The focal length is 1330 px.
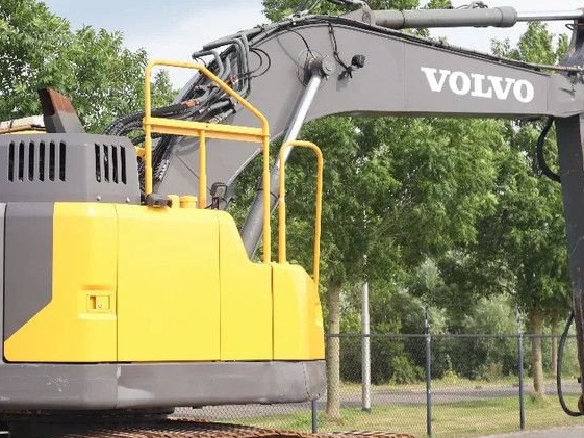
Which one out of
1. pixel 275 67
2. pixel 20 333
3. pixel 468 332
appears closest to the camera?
pixel 20 333

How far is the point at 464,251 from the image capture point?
32038 mm

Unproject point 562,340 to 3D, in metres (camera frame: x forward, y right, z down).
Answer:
(14.16, 2.83, 1.28)

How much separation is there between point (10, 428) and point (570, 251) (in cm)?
653

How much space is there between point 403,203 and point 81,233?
15315 millimetres

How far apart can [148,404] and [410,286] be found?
41.0 metres

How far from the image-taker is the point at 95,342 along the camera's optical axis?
9.29 m

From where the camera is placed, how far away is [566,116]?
14210 millimetres

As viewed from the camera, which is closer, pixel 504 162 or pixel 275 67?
pixel 275 67

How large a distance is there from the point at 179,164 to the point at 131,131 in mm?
710

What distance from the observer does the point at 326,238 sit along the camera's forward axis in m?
24.0

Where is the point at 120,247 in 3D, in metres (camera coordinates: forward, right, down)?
(9.47, -1.23, 0.20)

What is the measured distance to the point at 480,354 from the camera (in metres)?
47.4

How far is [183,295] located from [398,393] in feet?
94.9

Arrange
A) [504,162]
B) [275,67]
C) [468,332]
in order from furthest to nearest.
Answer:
[468,332] → [504,162] → [275,67]

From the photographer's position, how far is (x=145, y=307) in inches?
375

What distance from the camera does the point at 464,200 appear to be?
24242 millimetres

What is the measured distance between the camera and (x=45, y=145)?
31.4 ft

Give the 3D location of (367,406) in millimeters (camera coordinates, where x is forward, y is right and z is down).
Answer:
(29031, 1646, 4068)

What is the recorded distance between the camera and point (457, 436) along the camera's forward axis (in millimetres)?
21955

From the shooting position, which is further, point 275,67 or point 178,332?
point 275,67

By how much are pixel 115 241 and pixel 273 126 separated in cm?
271
